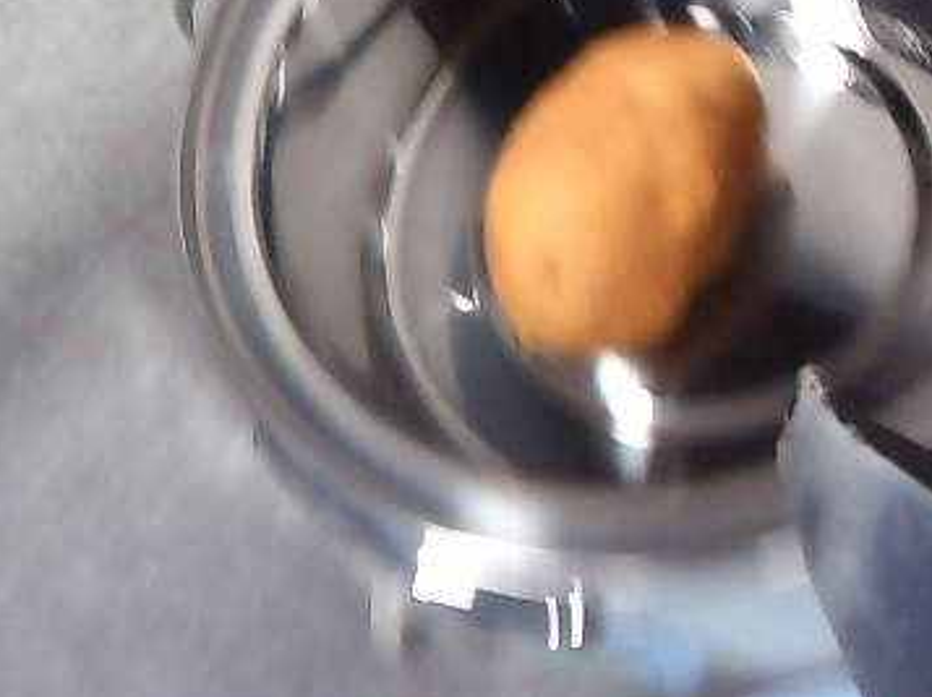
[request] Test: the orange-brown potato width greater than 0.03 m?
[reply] yep
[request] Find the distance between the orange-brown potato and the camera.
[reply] roughly 0.290 m
